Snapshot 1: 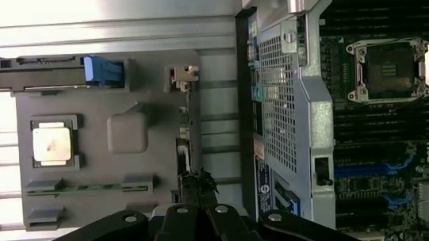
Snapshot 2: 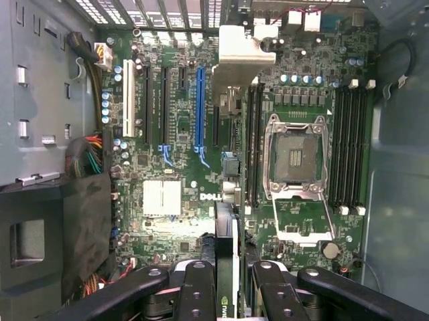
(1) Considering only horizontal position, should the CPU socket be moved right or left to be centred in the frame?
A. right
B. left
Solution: B
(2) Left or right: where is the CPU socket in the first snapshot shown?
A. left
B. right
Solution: B
